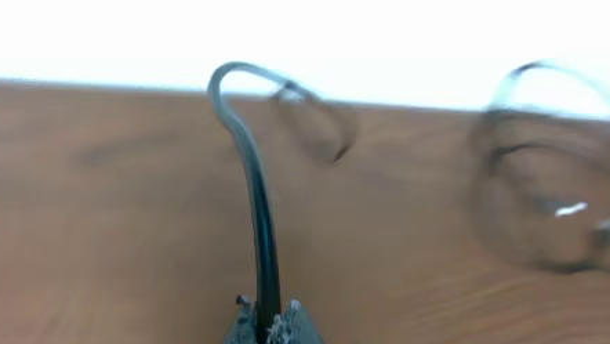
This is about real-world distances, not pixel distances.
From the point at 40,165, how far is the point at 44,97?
0.084 meters

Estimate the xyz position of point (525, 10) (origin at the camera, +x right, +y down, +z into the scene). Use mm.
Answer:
(220, -163, 475)

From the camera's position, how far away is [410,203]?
43.9 cm

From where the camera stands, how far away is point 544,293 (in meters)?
0.411

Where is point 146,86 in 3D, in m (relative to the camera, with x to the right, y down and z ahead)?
(-0.163, -0.088, 0.450)

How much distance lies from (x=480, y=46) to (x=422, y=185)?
16.9 centimetres

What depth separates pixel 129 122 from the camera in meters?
0.412

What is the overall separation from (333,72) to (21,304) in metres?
0.362

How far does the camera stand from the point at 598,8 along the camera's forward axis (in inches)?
19.31

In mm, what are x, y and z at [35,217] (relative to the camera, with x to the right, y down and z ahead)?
(-208, 35, 326)

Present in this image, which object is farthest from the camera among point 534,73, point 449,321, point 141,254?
point 534,73

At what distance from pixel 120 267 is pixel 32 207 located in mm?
88

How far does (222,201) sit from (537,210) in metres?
0.323

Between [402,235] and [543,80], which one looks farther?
[543,80]

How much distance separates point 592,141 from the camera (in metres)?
0.589

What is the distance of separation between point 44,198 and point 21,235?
0.036m

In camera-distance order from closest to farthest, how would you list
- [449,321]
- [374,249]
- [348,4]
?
1. [449,321]
2. [374,249]
3. [348,4]

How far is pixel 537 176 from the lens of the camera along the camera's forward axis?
0.516 metres

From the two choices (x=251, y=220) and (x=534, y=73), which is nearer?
(x=251, y=220)

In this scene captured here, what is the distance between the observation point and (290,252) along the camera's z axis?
36.9 centimetres

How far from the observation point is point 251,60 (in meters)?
0.459

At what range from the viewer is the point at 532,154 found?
1.771 feet

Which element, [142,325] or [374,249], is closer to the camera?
[142,325]
